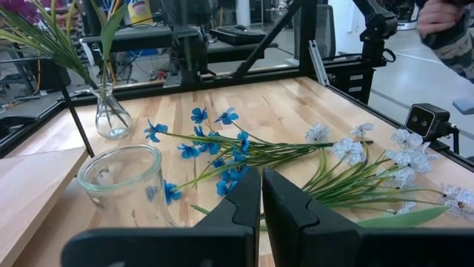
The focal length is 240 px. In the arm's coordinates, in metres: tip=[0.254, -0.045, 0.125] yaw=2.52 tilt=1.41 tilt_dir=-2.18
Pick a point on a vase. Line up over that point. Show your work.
Vase: at (124, 163)
Spot straight below the gripper: below the image
Error right in the image ≈ -0.093 m
Error up in the image ≈ 0.053 m
Image right, in the arm's axes = (cos(yaw), sin(yaw)) = (cos(2.52), sin(2.52)) = (-0.813, 0.582)
Image up, in the arm's axes = (-sin(yaw), cos(yaw)) = (-0.582, -0.813)
Move = error right * image right + error up * image up = -0.093 * (-0.813, 0.582) + 0.053 * (-0.582, -0.813) = (0.045, -0.097) m
New position = tip + move = (0.254, -0.045) + (0.045, -0.097) = (0.299, -0.142) m
Distance to move = sqrt(0.045^2 + (-0.097)^2) = 0.107 m
Lined up already (within 0.02 m)? 0.107 >= 0.02, so no
